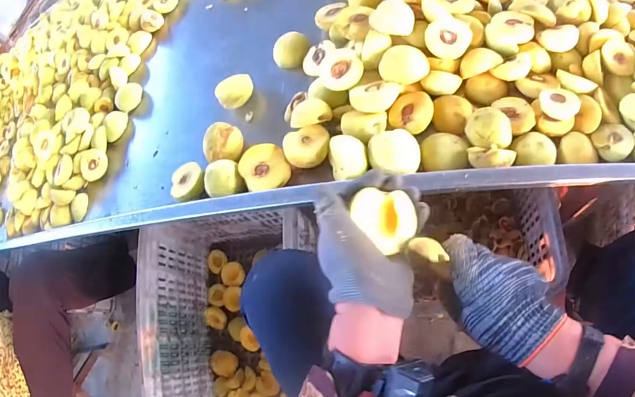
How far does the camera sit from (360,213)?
0.325 metres

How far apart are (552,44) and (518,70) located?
0.083 m

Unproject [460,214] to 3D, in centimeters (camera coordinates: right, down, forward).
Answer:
(31.4, 3.2, 78.3)

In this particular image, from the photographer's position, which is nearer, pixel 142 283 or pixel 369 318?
pixel 369 318

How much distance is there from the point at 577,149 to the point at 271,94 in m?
0.453

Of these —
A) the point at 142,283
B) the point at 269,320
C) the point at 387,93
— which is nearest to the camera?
the point at 269,320

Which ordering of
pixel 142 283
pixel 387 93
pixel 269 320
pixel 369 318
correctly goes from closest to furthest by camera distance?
pixel 369 318, pixel 269 320, pixel 387 93, pixel 142 283

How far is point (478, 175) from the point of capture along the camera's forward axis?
1.284 ft

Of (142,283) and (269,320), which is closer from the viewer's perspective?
(269,320)

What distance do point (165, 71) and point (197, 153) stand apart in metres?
0.257

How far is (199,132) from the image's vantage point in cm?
60.4

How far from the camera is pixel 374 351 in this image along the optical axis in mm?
287

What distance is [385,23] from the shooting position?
0.470 metres

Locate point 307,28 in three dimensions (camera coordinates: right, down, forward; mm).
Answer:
(-32, -307, 633)

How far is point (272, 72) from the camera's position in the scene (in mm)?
595

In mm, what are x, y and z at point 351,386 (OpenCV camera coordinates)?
(23, 152, 277)

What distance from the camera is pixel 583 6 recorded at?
408 mm

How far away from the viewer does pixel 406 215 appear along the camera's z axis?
33.3 centimetres

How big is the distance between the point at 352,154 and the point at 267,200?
4.58 inches

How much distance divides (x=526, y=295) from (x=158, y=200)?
1.801 ft

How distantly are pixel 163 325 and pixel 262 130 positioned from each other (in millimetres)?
466

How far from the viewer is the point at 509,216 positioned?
0.708m
